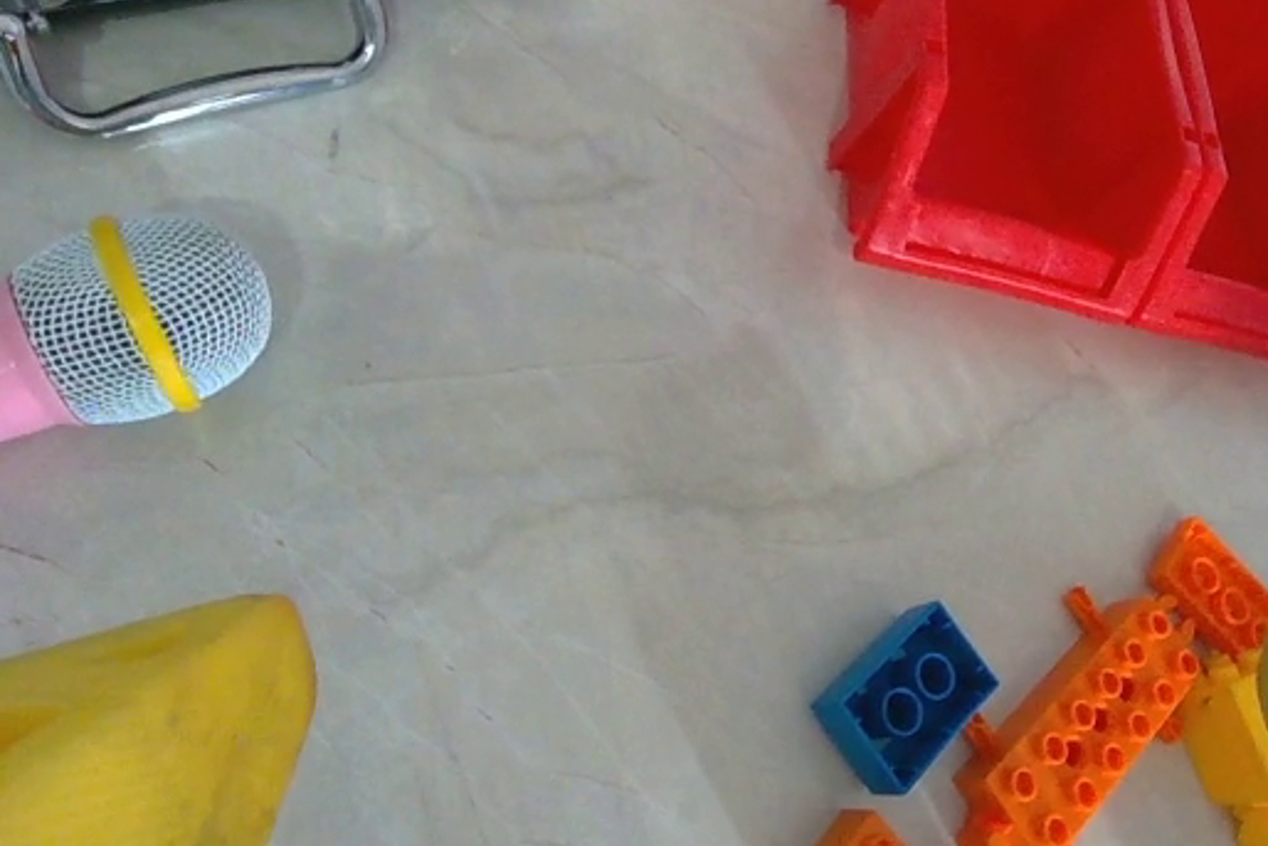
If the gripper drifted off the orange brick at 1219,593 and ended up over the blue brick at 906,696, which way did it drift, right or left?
Left.
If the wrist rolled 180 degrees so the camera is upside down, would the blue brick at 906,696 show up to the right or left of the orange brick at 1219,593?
Right.
